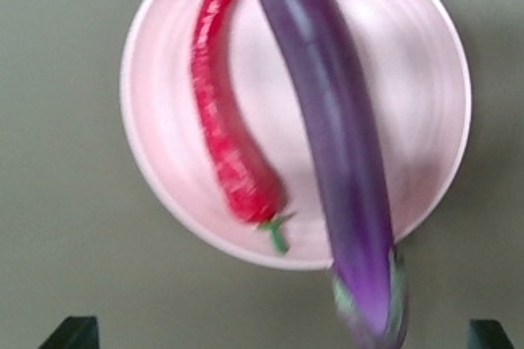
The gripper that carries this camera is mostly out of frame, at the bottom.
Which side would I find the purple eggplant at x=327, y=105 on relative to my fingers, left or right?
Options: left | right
right

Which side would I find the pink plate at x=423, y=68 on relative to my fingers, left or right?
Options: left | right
right

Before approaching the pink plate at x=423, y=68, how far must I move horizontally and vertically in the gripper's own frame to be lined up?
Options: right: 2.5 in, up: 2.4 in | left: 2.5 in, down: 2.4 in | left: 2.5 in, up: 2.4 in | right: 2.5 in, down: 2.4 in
right: 2.5 in, up: 2.4 in

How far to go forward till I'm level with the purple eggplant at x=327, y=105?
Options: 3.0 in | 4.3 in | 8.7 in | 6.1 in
6.1 in

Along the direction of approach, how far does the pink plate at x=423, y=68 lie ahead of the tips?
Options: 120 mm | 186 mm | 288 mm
186 mm

